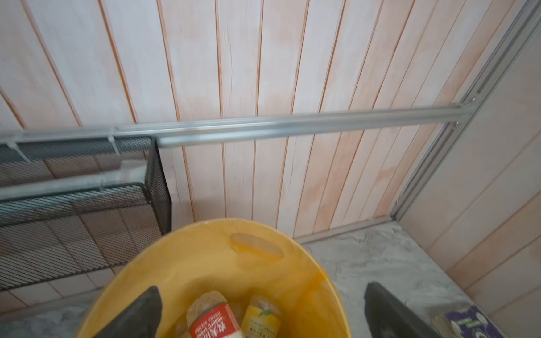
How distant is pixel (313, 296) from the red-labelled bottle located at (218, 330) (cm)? 12.5
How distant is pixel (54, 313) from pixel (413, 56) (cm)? 92.9
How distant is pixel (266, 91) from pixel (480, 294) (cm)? 78.8
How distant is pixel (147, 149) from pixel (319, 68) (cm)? 32.4
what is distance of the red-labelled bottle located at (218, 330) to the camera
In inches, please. 9.2
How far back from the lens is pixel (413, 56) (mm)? 452
